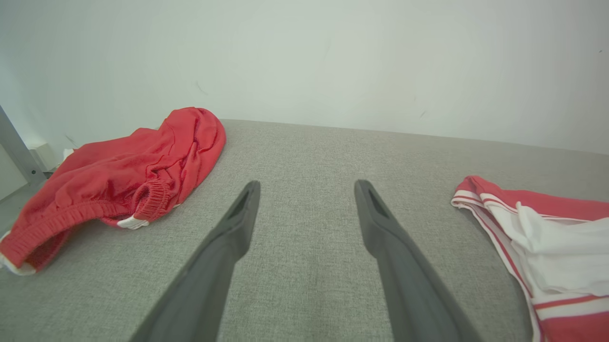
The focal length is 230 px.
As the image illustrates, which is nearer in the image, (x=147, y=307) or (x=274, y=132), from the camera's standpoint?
(x=147, y=307)

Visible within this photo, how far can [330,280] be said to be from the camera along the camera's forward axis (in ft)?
0.625

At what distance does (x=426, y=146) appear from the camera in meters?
0.390

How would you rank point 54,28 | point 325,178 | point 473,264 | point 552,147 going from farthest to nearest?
1. point 552,147
2. point 54,28
3. point 325,178
4. point 473,264

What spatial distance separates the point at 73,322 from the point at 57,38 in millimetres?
759

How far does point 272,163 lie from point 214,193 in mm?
88

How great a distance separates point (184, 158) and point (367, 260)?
0.257 m

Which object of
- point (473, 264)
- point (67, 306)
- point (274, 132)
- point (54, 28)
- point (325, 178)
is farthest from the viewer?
point (54, 28)

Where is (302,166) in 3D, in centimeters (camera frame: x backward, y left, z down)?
(-31.3, 0.0, -1.9)

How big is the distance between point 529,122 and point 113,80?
3.625ft

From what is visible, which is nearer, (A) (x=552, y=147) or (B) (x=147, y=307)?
(B) (x=147, y=307)

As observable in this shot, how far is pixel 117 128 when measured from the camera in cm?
67.4

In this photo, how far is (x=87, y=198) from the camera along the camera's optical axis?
20.4cm

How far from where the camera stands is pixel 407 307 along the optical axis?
0.062 m

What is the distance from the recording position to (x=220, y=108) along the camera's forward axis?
623mm

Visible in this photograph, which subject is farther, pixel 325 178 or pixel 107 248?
pixel 325 178

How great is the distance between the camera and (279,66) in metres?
0.560

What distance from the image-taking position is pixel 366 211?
0.304 ft

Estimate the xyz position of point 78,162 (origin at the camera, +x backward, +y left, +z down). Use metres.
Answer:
(-0.300, 0.298, -0.025)

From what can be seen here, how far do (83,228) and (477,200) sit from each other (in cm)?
40.5

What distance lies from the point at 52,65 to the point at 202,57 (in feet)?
1.415

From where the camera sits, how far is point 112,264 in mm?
195

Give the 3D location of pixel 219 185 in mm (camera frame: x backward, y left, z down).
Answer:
(-278, 99, 6)
